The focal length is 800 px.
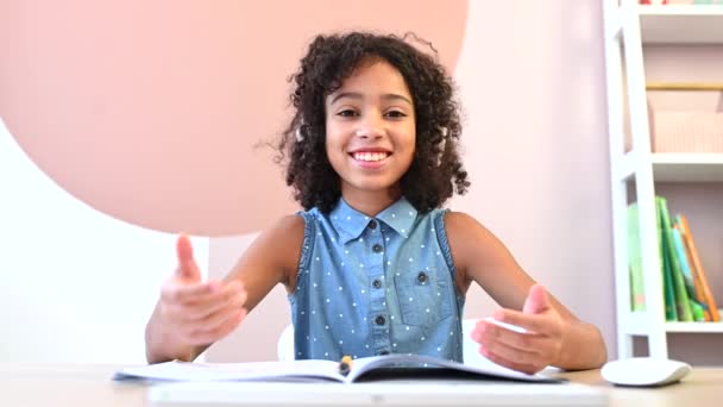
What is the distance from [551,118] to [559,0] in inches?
12.5

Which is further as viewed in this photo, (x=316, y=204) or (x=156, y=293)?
(x=156, y=293)

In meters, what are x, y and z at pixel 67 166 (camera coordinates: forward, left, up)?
(2.09, 0.77, 0.10)

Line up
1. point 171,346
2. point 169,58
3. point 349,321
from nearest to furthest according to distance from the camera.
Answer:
point 171,346 → point 349,321 → point 169,58

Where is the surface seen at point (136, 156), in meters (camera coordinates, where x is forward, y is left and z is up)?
(2.09, 0.59, 0.12)

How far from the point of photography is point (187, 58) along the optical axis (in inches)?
84.0

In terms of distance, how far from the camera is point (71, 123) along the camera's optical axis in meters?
2.10

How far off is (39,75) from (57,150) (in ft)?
0.68

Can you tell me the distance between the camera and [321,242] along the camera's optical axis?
1171 millimetres

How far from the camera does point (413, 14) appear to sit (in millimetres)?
2129

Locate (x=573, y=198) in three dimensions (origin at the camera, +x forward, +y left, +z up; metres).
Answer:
(2.04, -0.54, 0.01)

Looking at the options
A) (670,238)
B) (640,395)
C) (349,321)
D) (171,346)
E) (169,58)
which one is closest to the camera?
(640,395)

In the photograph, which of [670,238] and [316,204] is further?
[670,238]

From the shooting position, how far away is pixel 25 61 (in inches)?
83.0

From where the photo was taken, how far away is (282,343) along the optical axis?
4.42 feet

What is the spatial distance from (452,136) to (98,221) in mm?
1124

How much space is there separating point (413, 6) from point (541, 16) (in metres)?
0.34

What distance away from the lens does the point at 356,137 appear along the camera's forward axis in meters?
1.11

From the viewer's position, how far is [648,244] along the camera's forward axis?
175cm

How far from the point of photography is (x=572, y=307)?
1992mm

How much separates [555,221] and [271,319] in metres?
0.76

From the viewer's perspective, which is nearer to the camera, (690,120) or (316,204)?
(316,204)

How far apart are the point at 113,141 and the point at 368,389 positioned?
1.84 meters
